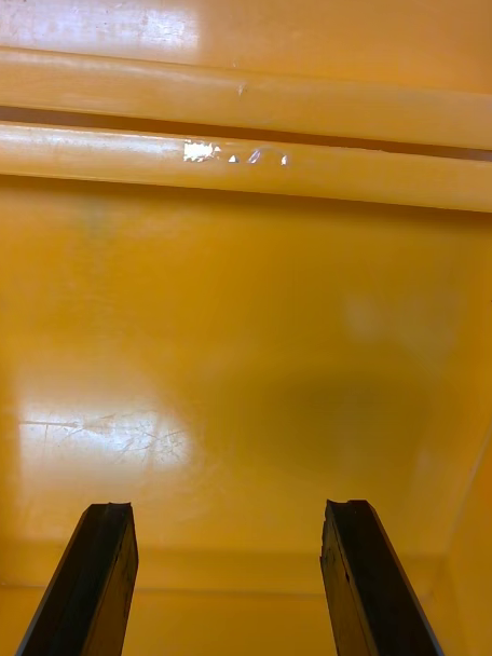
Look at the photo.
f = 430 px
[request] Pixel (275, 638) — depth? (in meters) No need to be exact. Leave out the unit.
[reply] 0.28
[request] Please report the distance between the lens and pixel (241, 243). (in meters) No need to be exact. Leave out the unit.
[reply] 0.20
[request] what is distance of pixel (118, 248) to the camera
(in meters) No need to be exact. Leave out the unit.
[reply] 0.20
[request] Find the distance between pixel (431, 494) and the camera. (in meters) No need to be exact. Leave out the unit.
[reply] 0.27
